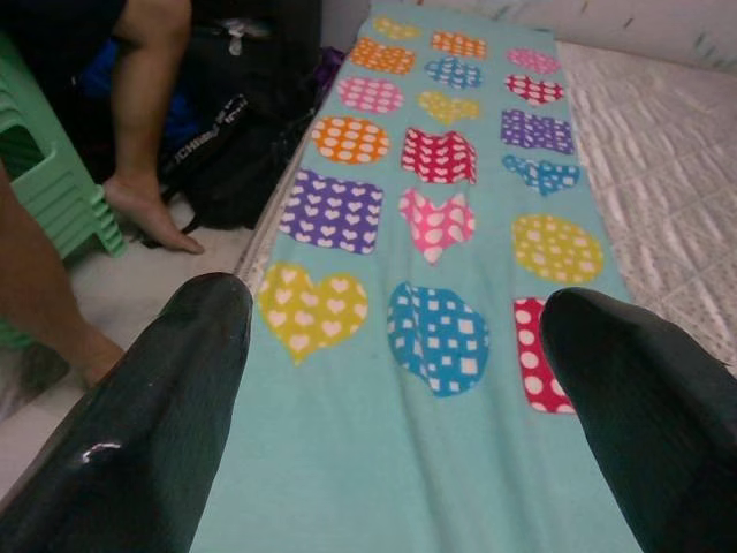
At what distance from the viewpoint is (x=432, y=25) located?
111.7cm

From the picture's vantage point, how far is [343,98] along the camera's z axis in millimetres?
816

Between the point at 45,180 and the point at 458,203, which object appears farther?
the point at 45,180

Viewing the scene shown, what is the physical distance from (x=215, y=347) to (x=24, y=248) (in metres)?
0.634

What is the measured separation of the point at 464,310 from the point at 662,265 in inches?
12.65

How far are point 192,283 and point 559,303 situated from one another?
7.6 centimetres

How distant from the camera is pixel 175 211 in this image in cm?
114.6

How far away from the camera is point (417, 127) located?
0.792m

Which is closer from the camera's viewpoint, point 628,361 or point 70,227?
point 628,361

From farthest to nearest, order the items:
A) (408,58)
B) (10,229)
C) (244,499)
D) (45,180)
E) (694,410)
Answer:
(408,58), (45,180), (10,229), (244,499), (694,410)

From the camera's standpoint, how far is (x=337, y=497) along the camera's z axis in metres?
0.372

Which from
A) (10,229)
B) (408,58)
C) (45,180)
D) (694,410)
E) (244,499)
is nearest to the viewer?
(694,410)

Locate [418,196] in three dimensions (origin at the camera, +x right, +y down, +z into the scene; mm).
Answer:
(66, -114, 659)

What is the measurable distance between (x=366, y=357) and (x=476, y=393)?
0.113 m

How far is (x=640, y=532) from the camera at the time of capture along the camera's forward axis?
7.1cm

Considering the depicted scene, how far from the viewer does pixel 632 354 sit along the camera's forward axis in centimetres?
7.3

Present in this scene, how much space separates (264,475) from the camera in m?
0.375

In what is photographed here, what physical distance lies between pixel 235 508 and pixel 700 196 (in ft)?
2.758

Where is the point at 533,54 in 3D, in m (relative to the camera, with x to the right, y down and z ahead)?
(0.384, -0.528, 1.094)

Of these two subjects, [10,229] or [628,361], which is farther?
[10,229]

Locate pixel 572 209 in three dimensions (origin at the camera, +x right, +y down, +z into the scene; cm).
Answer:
(30.1, -10.1, 69.3)

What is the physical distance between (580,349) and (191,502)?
0.073 metres

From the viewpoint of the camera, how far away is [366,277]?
0.539m
